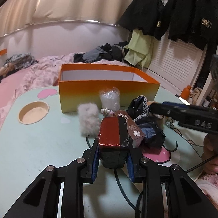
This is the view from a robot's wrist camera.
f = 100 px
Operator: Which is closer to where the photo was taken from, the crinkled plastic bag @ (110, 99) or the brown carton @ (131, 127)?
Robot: the brown carton
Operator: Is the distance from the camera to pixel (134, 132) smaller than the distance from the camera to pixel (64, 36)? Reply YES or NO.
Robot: YES
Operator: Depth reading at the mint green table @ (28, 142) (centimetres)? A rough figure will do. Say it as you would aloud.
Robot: twelve centimetres
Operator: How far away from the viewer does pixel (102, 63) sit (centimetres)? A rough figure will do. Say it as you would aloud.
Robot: seventy-six centimetres
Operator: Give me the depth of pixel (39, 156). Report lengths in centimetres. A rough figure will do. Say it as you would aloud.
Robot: eleven centimetres
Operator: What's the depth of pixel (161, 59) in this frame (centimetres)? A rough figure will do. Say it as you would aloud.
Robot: ninety-two centimetres
